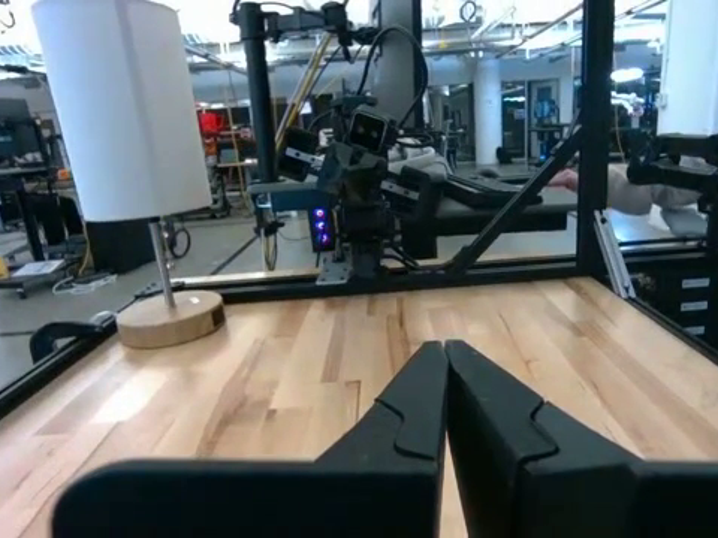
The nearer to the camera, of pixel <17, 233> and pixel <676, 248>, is pixel <676, 248>.
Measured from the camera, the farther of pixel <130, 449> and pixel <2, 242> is pixel <2, 242>.
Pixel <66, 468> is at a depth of 0.418 m.
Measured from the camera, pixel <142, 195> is 0.596 m away.
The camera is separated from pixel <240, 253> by 3.901 m.
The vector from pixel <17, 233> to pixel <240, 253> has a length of 2.394 m.
